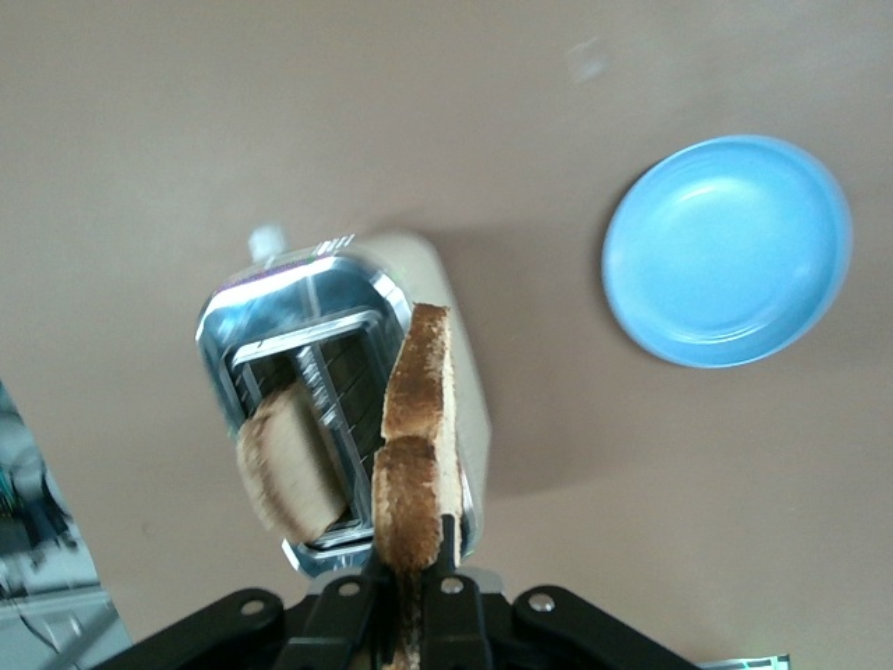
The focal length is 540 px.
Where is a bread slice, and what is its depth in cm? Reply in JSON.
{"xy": [286, 471], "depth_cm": 34.4}
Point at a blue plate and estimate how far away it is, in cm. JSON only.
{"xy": [730, 240], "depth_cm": 47.2}
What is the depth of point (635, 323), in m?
0.491
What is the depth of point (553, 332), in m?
0.519
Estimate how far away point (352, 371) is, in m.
0.361
